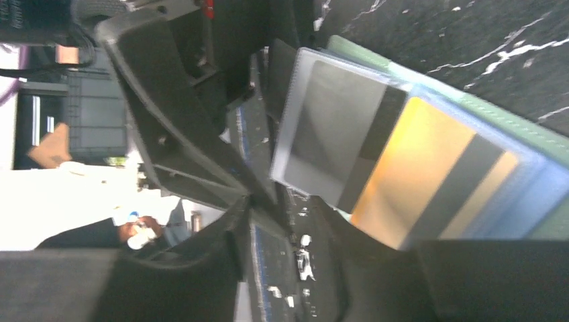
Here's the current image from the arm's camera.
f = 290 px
do i go right to grab the mint-green cover located at [550, 143]?
A. No B. Yes
-> B
